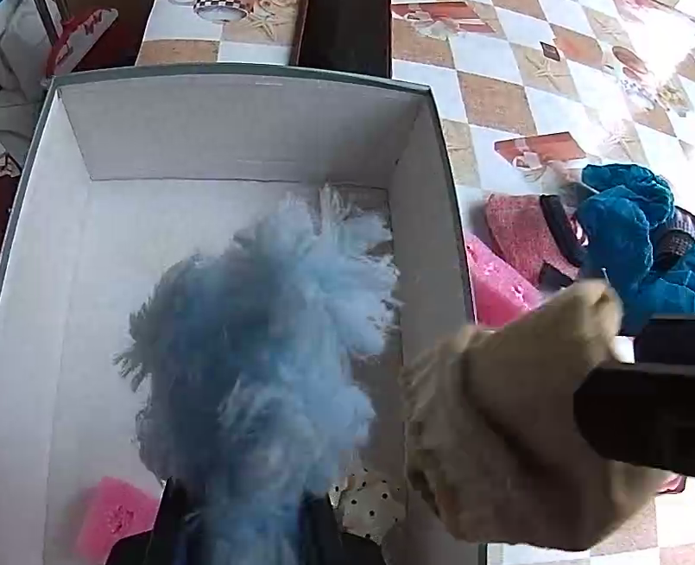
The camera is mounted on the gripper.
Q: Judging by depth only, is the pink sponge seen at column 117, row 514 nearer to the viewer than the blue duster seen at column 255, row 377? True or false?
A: false
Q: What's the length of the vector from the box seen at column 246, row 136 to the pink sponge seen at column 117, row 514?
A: 22.0 cm
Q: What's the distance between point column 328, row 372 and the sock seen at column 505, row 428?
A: 4.0 cm
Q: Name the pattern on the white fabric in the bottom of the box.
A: Dark polka dots
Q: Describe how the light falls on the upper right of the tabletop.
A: Bright, washed-out glare
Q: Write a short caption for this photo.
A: Fluffy blue duster over an open box
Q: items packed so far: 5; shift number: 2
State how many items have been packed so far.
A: So far, 5 items have been packed.
